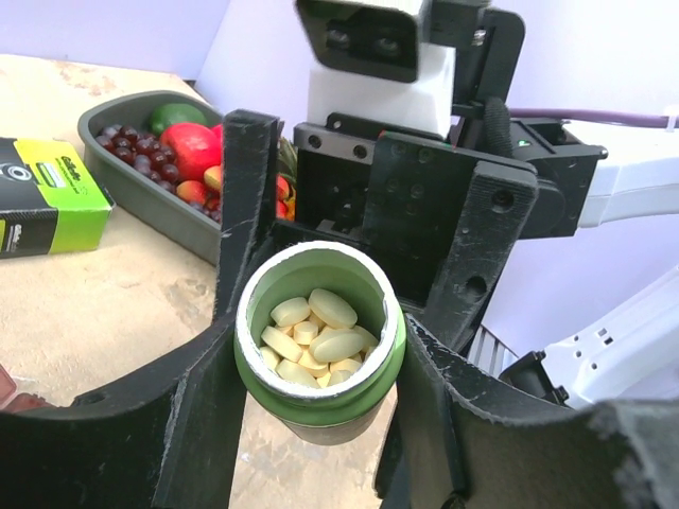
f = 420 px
depth of the open pill bottle at column 366, row 398 = 4.1 inches
distance from the black-and-lime box at column 42, row 196 to the open pill bottle at column 366, row 398 = 14.2 inches
the black-and-lime box at column 42, row 196/the spot at pixel column 534, row 285 closer to camera = the black-and-lime box at column 42, row 196
measured depth of the spot at pixel column 630, row 211 = 10.4 inches
depth margin the spot at pixel column 98, row 115 over the spot at pixel column 641, row 433 = 16.4 inches
